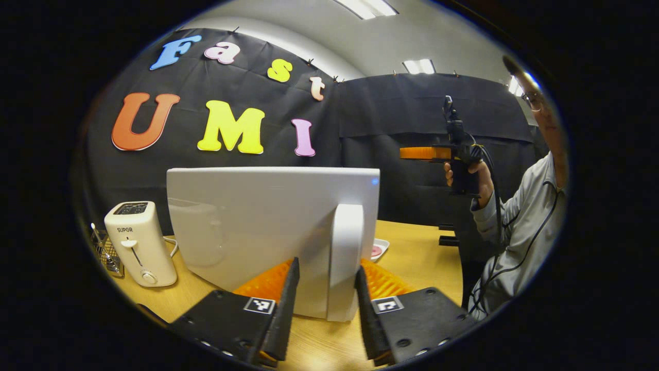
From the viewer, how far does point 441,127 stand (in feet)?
3.301

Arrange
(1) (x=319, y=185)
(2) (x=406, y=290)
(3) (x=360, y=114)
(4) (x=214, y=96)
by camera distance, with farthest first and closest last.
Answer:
(3) (x=360, y=114)
(4) (x=214, y=96)
(1) (x=319, y=185)
(2) (x=406, y=290)

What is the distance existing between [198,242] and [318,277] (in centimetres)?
18.5

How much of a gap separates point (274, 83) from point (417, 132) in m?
1.130

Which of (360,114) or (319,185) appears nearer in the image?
(319,185)

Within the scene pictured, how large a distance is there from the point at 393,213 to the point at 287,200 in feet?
4.197

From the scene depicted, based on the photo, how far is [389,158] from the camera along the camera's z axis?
4.055 feet

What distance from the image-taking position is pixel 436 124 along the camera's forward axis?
3.352 ft

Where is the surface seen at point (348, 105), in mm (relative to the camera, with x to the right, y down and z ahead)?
(201, -885, 1343)

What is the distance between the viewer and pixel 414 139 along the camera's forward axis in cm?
113.0

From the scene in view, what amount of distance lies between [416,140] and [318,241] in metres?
1.312

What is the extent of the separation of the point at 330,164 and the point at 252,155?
0.687 meters

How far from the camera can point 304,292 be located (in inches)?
5.93

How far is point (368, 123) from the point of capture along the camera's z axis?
126.4cm

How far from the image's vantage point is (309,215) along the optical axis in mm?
145

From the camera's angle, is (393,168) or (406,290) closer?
(406,290)

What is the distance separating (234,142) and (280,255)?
74.9 cm

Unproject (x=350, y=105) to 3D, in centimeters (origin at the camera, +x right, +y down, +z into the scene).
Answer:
(21.5, -87.5, 133.7)

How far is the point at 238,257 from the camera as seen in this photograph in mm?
166

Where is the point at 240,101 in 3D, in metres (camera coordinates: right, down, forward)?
(-0.464, -0.531, 0.669)

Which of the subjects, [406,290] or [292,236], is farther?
[292,236]

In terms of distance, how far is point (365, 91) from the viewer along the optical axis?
1261mm

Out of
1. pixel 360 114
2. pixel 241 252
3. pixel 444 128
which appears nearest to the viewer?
pixel 241 252
